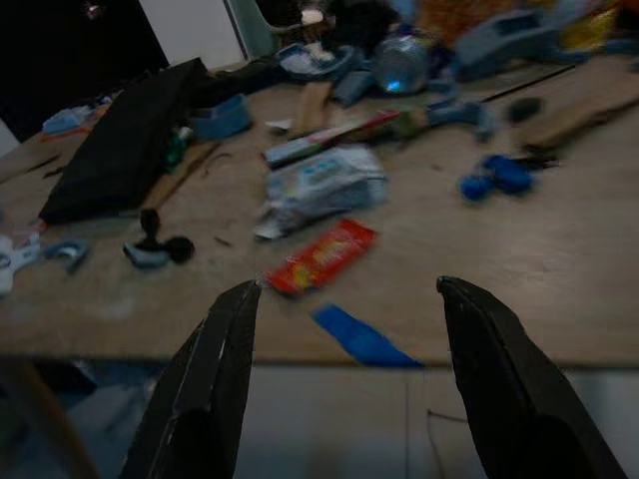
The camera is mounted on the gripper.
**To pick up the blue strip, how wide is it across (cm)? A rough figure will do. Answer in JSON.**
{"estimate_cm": 2}

